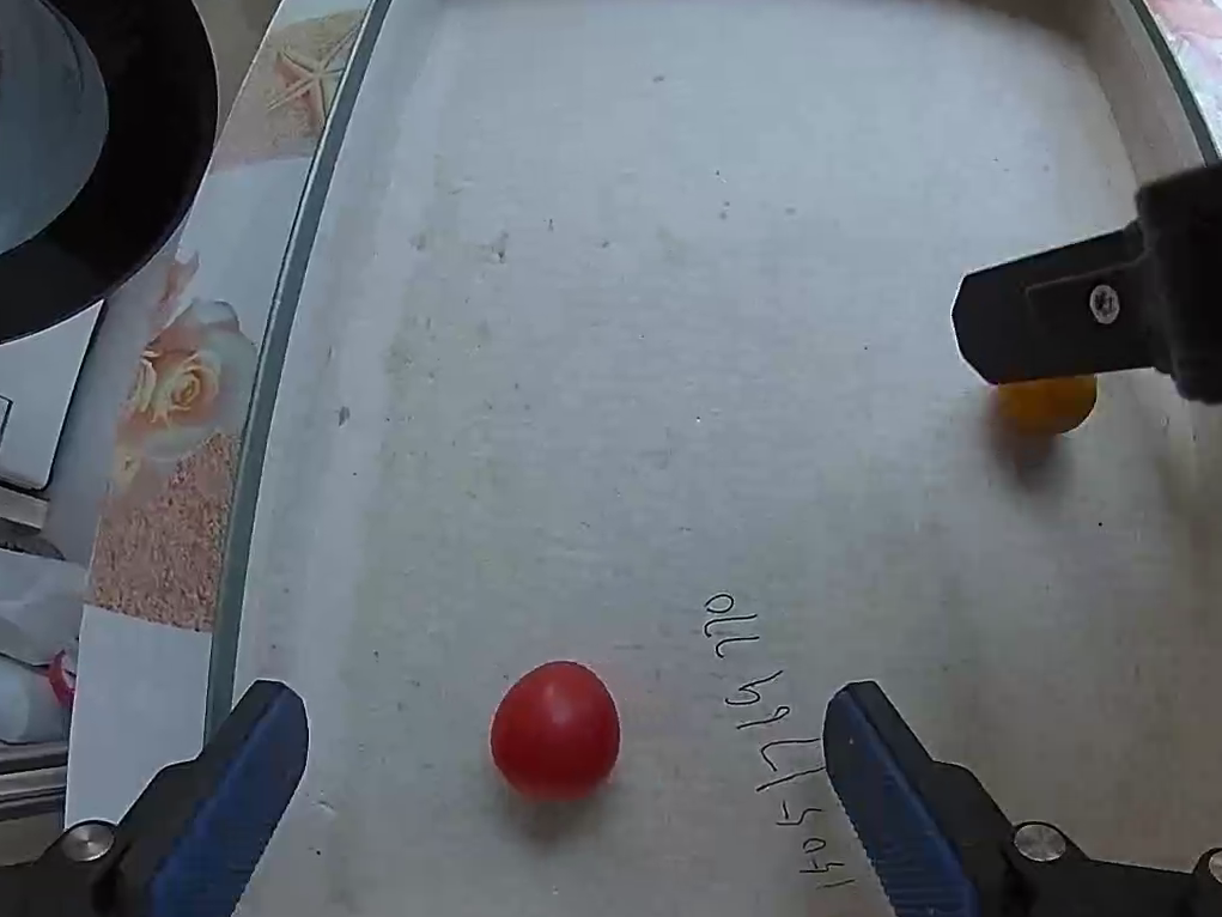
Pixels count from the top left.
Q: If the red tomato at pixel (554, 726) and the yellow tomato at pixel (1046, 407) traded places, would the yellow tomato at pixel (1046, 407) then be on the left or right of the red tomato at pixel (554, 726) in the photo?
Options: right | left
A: left
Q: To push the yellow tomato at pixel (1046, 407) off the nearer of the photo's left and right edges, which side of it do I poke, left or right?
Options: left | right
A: left
